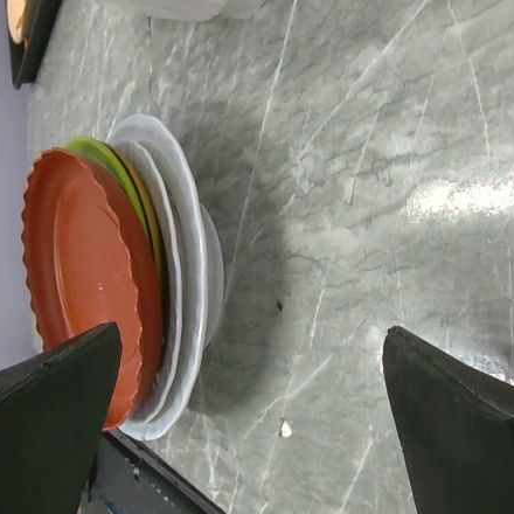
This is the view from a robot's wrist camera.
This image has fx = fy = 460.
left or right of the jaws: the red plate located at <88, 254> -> left
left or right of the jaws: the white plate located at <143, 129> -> left
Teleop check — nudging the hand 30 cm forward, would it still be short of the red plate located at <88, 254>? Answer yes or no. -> no
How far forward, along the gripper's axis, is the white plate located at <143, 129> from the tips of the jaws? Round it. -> approximately 0.17 m
